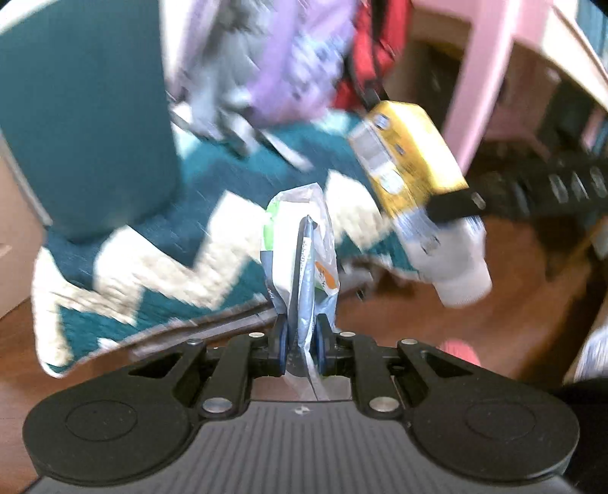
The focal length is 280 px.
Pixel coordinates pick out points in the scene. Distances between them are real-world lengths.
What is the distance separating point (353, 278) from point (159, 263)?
1.365 feet

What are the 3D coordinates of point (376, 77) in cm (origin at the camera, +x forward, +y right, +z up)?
(45.3, 14.4, 33.2)

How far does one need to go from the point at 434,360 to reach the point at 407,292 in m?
0.70

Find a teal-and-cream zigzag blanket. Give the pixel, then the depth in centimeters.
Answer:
[160, 262], 31.6 centimeters

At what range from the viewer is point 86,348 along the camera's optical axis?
0.35m

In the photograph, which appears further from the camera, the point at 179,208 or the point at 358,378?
the point at 179,208

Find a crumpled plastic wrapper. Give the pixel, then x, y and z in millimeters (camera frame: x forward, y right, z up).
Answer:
[300, 251], at (113, 0, 0)

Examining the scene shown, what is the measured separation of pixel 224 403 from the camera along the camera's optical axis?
5.9 centimetres

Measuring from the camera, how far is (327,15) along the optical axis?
0.34 m

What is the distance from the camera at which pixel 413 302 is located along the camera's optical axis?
0.71 metres

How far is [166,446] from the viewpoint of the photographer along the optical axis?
43mm

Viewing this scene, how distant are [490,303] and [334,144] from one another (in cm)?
66.7

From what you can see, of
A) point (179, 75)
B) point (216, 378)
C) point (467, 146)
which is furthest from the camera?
point (179, 75)

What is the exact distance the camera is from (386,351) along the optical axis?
9.1cm

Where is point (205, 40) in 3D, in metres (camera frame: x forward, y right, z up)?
(0.374, -0.167, 0.371)

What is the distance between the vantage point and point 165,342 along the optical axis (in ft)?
1.65

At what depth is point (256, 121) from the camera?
421 mm

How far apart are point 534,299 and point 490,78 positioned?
0.80 m

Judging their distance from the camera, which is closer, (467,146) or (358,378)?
(358,378)
